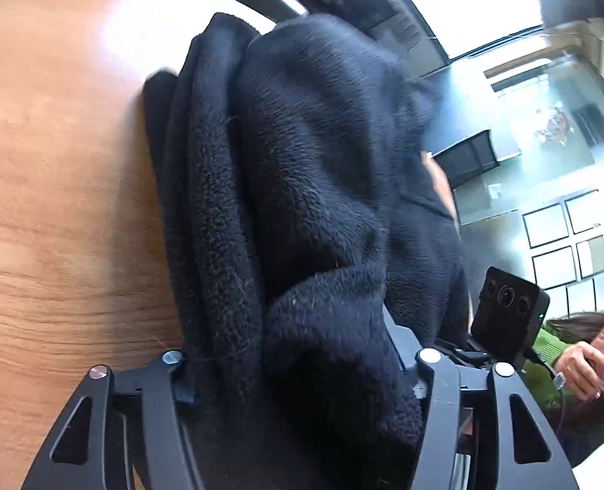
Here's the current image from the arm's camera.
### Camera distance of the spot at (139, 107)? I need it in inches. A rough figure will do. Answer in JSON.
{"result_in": 7}

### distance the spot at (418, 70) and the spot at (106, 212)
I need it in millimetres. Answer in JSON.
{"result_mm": 2269}

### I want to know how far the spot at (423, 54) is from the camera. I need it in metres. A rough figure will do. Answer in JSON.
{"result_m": 1.49}

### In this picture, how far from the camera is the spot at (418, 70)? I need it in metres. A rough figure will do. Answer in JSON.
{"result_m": 1.65}

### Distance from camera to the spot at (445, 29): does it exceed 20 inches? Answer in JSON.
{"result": true}

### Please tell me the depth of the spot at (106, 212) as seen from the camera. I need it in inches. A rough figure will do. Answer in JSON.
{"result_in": 6}

